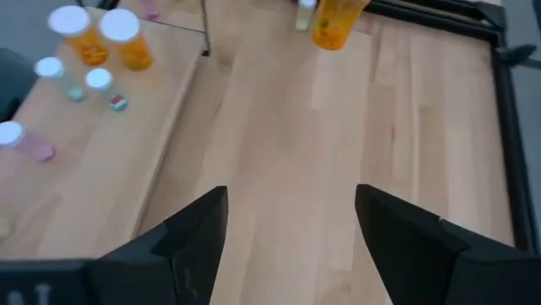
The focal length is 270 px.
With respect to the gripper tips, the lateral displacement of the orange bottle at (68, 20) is 26.1 cm left.
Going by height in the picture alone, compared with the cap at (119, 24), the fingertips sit lower.
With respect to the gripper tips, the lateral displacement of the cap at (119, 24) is 20.1 cm left.
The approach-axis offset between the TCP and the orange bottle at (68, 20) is 27.2 cm.
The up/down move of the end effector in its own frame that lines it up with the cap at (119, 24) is 8.4 cm up.
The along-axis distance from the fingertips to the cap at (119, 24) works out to 27.6 cm.
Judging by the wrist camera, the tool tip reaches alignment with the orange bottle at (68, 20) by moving up.
